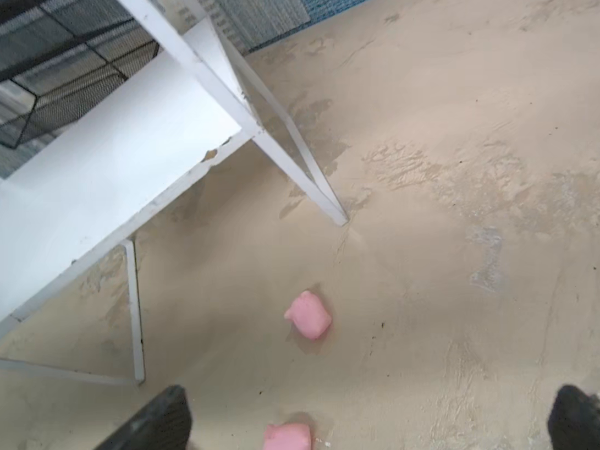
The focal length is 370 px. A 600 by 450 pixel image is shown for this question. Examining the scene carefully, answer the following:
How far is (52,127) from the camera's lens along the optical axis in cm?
72.9

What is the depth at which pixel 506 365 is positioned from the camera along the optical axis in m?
0.267

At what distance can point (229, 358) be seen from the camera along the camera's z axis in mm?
416

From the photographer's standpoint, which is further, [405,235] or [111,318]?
[111,318]

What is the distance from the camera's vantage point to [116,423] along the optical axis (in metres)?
0.465

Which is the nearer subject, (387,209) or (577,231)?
(577,231)

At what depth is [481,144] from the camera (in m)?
0.352

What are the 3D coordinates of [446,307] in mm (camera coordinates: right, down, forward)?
(129, 67, 309)

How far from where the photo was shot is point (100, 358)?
52.7cm

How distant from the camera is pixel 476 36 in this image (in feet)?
1.354

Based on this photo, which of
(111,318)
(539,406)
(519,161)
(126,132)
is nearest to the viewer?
(539,406)

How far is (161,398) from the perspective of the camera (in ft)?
0.317

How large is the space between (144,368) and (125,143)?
0.247 meters

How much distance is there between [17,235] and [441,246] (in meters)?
0.389

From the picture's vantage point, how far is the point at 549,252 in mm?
278

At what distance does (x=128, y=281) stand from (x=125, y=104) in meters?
0.241

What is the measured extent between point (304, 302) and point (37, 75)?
73.4cm

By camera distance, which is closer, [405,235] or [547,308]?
[547,308]

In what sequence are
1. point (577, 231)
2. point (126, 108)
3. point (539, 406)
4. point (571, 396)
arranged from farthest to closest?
1. point (126, 108)
2. point (577, 231)
3. point (539, 406)
4. point (571, 396)

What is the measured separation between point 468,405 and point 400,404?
0.055 m

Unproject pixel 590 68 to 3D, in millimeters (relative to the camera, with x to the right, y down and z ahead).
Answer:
(292, -148, 317)

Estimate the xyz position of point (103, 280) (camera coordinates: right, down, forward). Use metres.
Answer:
(-0.267, 0.070, 0.597)

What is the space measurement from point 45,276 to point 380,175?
30.5 cm
